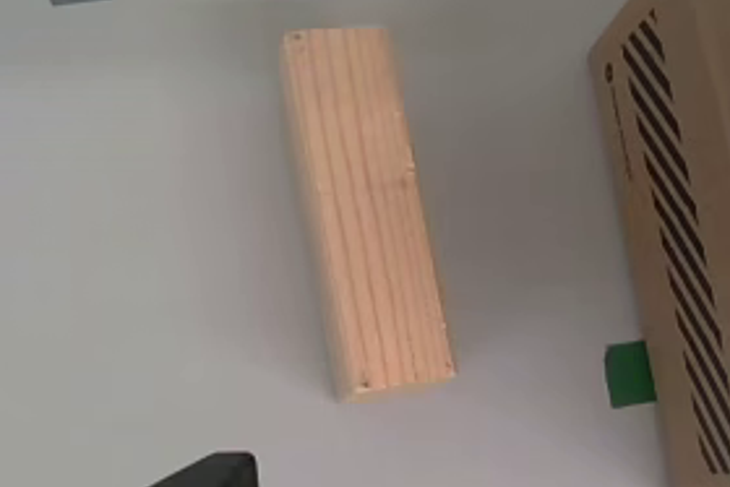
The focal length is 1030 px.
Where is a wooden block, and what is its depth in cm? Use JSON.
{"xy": [350, 139], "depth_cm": 34.6}
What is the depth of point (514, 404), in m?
0.407
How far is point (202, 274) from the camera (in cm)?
38.7
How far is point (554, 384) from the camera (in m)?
0.412
